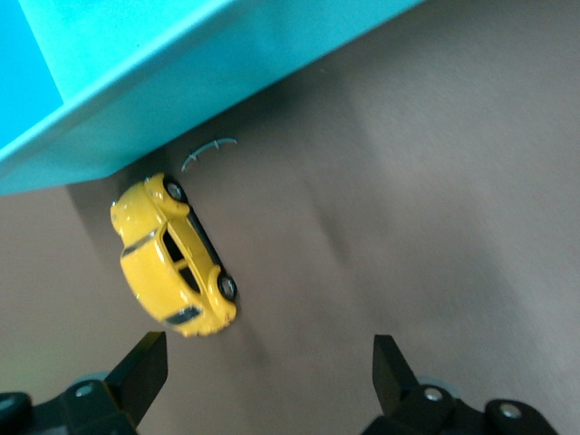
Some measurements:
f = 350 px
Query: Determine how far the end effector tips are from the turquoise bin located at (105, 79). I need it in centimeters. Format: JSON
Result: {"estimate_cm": 12.9}
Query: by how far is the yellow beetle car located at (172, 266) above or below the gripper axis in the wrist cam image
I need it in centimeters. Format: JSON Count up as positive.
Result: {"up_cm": 3.3}
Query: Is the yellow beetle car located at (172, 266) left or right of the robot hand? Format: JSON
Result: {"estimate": "left"}
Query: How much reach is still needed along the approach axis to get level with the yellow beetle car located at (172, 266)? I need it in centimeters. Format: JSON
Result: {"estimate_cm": 4.0}
